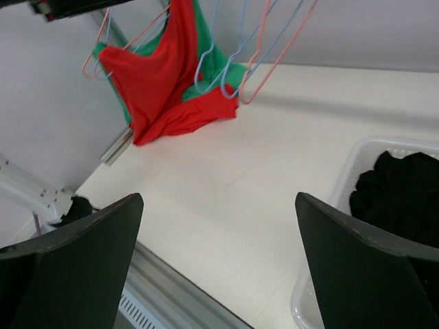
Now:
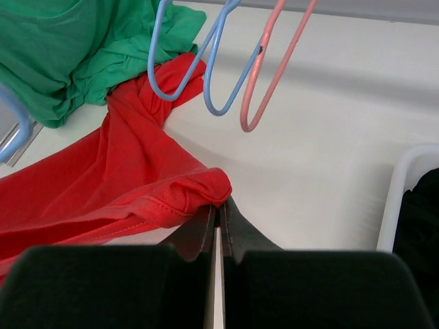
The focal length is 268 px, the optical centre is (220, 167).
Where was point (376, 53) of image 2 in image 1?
[367, 89]
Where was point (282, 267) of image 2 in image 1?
on the gripper
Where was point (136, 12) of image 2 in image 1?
[201, 68]
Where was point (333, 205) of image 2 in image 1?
[323, 187]
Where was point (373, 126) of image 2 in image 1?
[358, 136]
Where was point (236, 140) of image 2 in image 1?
[260, 147]
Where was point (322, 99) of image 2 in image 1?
[324, 120]
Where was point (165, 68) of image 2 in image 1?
[216, 102]
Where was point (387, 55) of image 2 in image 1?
[375, 90]
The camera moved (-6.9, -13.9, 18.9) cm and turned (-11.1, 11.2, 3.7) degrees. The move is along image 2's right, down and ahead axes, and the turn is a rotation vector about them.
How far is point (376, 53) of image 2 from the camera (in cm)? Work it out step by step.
In image 1: (367, 89)
Lens distortion: small
With the camera's turn undone = (367, 89) rotated by (11.1, -11.2, -3.7) degrees = (306, 30)
Shift in x = 306 - 376 = -70 px
Pixels from centre = 306 - 220 = 86 px
Depth = (focal length · move right - pixels from centre · move ahead) / shift = (268 · (-6.9) - 86 · 18.9) / (-70) = (-1849.2 - 1625.4) / (-70) = -3474.6 / (-70) = 49.6 cm
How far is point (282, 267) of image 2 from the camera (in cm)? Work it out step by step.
In image 1: it moves with the camera, so can't triangulate
Depth ≈ 3.2 cm
